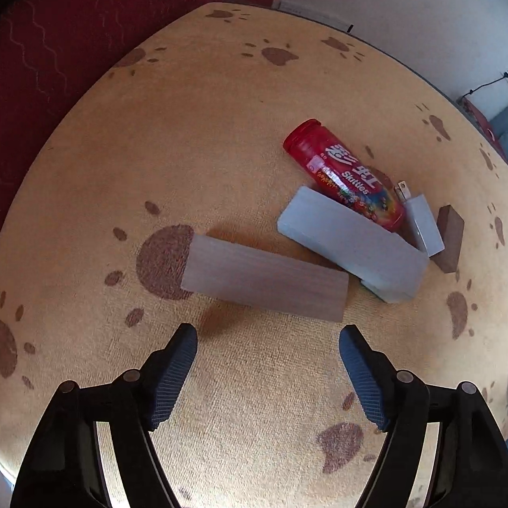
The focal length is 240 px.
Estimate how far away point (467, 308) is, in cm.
17.5
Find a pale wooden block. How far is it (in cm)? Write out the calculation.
Position in the image: (230, 271)
Edges: (187, 260), (345, 302)
Span in pixels = sqrt((345 - 187)**2 + (302 - 260)**2) = 163 px
Real span ~ 8.9 cm
Distance = focal length * real span / span in pixels = 240 * 8.9 / 163 = 13.1 cm
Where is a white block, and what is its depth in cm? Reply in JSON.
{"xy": [392, 268], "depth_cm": 12.1}
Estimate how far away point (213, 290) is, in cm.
12.0
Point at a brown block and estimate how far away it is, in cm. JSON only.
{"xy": [449, 220], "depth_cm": 16.9}
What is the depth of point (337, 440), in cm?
13.0
